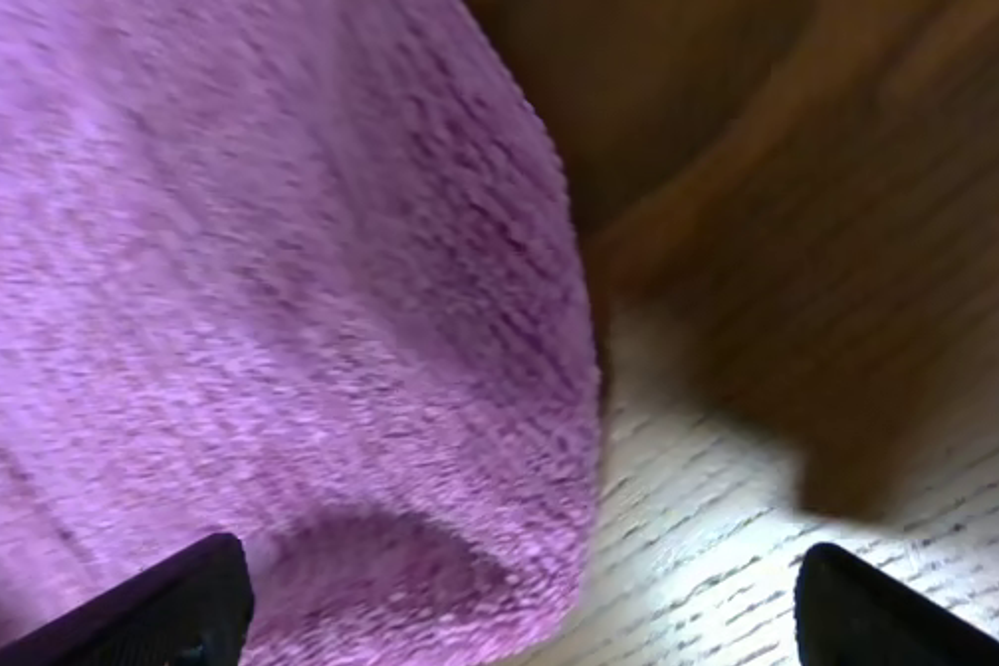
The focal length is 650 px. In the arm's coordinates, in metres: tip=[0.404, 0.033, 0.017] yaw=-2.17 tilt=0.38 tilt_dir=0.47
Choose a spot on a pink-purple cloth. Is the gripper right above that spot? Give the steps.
Pink-purple cloth: at (238, 310)
Spot straight below the gripper: (560, 515)
Offset right in the image ~ -0.069 m
Offset up in the image ~ 0.033 m
Image right, in the arm's axes = (cos(yaw), sin(yaw)) = (cos(-2.17), sin(-2.17)) = (-0.564, -0.826)
Image up, in the arm's axes = (-sin(yaw), cos(yaw)) = (0.826, -0.564)
Move = offset right * image right + offset up * image up = -0.069 * (-0.564, -0.826) + 0.033 * (0.826, -0.564) = (0.066, 0.038) m
Target = tip + move = (0.404, 0.033) + (0.066, 0.038) = (0.470, 0.071) m
Length of the move = sqrt(0.066**2 + 0.038**2) = 0.076 m
Lined up (within 0.02 m)? 0.076 >= 0.02, so no
